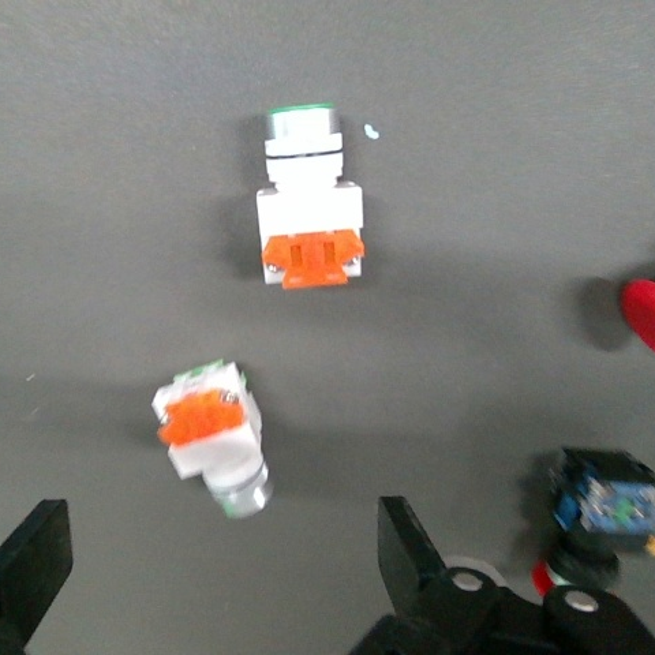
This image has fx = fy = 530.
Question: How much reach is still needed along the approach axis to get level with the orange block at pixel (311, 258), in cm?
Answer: 3.9 cm

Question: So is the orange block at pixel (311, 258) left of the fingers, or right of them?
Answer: right

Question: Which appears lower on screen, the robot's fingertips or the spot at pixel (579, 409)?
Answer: the robot's fingertips

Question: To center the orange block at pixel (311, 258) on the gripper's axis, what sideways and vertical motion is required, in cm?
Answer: 3.0 cm to the right and 8.7 cm up

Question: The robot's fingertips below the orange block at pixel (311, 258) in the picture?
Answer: yes

